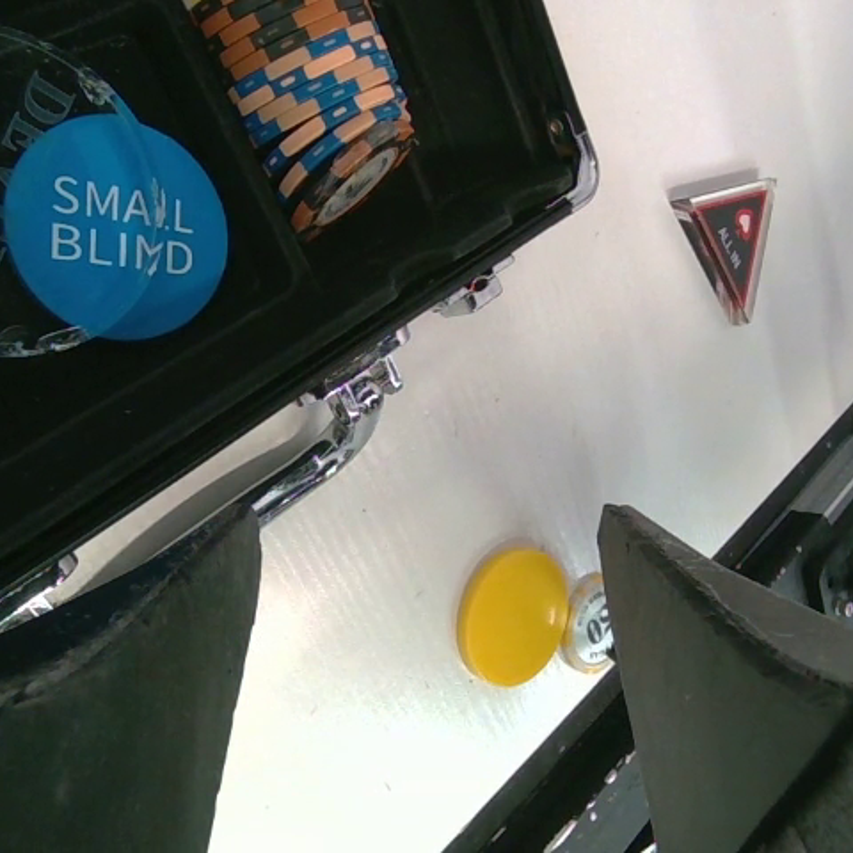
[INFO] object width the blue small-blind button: 4.9cm
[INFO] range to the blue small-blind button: 16.8cm
